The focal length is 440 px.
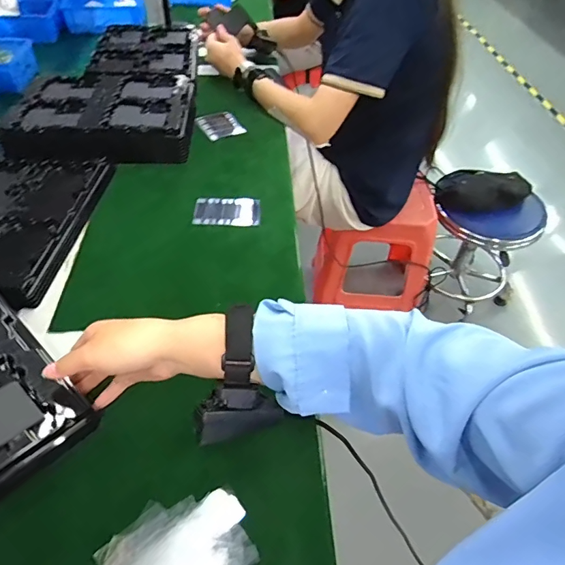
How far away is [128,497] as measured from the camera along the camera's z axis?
38.2 centimetres

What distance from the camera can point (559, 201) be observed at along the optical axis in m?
2.102

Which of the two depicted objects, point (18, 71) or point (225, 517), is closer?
point (225, 517)

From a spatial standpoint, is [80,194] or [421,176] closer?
[80,194]

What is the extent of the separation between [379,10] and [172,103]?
408 mm

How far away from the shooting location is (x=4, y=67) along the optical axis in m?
0.871

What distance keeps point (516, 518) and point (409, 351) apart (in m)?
0.132

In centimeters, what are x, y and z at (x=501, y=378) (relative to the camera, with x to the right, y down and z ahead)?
(14.1, 6.2, 27.9)

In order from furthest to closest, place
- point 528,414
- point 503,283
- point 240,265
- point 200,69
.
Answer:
point 503,283
point 200,69
point 240,265
point 528,414

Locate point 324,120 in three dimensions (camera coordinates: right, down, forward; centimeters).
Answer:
(7.9, -30.2, 82.1)

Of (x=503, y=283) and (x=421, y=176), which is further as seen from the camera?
(x=503, y=283)

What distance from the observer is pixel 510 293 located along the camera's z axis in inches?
58.72

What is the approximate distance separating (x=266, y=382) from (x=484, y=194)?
3.576 ft

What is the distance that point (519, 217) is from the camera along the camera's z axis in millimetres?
1234

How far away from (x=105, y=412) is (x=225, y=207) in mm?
351

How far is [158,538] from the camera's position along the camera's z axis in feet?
1.177

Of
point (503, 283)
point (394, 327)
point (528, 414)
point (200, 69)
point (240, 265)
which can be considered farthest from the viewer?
point (503, 283)

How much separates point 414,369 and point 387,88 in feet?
2.129

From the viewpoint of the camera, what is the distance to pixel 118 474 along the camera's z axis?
0.395 m

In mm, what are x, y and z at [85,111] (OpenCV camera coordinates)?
(-337, -292, 752)

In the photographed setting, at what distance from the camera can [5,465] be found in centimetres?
35.6

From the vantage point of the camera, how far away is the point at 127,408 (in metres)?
0.436

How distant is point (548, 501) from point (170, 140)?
2.292 feet
